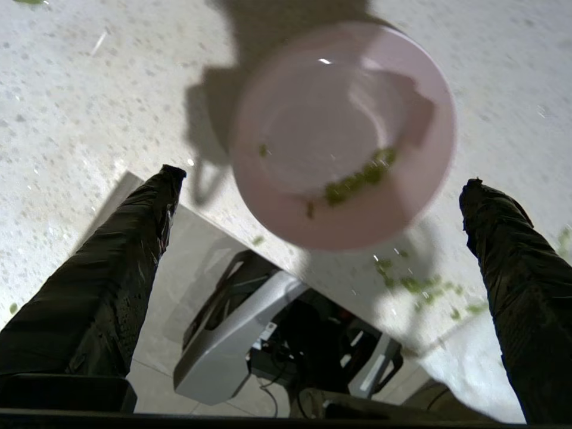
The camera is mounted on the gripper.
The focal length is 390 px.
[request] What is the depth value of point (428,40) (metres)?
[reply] ~0.241 m
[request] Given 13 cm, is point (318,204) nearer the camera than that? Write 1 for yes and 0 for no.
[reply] 0
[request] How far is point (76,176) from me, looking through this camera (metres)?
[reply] ~0.253 m
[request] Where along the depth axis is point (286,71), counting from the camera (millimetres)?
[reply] ~223 mm
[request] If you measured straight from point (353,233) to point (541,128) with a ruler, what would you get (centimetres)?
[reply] ~15.5 cm
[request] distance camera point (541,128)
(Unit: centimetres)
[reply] ~27.3 cm
